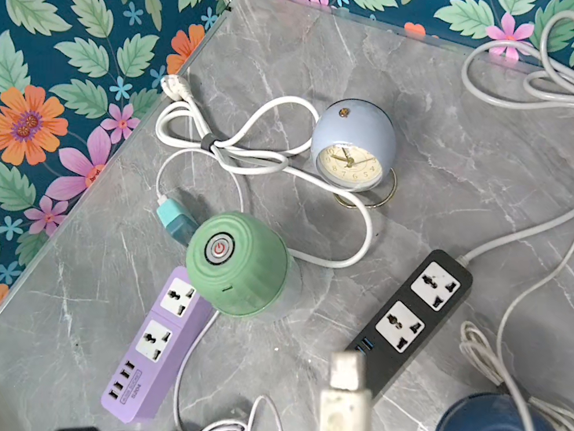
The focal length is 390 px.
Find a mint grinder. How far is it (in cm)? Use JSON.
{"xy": [237, 261], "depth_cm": 33.5}
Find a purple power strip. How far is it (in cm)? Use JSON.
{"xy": [152, 340], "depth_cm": 42.3}
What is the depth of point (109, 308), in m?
0.488
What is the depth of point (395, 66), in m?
0.511
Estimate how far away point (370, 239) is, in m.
0.417
